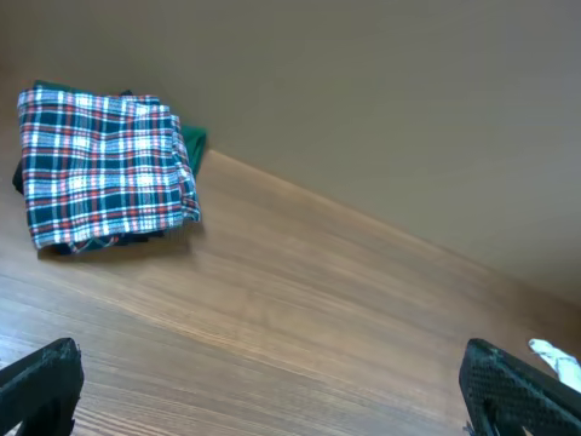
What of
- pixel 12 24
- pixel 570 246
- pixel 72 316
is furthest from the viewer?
pixel 570 246

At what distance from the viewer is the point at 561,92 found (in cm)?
58.8

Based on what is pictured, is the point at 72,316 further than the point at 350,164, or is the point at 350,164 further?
the point at 350,164

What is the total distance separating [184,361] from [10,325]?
211mm

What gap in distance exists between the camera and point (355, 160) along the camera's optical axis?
739 millimetres

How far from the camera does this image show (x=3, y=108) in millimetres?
626

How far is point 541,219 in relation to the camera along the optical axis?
2.572 feet

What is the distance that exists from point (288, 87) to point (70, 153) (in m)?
0.346

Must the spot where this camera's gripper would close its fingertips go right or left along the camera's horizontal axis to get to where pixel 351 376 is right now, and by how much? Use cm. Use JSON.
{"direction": "right", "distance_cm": 9.7}

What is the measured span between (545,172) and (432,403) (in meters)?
0.441

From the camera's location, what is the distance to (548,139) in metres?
0.649

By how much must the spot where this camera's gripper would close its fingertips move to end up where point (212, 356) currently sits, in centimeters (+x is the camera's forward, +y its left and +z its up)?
(43.2, 10.2, -15.4)

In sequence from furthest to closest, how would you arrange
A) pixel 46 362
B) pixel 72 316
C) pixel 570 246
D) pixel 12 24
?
pixel 570 246
pixel 12 24
pixel 72 316
pixel 46 362

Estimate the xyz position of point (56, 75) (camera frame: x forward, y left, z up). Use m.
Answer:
(0.695, 0.427, 0.259)

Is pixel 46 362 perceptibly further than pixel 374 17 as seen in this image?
No

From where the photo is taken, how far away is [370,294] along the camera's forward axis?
0.714 meters

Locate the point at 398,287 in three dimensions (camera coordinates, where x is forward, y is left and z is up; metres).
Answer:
(0.755, -0.205, -0.132)

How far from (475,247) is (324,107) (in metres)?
0.476

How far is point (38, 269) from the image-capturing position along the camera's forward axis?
0.499 metres

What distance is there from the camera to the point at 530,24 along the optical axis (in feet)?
1.721

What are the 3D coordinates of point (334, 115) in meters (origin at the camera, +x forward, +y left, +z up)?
(0.673, -0.075, 0.174)

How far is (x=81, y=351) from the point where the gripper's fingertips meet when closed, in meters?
0.463

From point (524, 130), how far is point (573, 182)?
0.522 ft

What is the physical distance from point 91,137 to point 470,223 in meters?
0.719

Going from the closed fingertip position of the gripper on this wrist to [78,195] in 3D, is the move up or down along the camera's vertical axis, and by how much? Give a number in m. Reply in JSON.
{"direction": "up", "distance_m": 0.064}

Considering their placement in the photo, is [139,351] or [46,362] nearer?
[46,362]

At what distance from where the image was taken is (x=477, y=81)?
0.592m
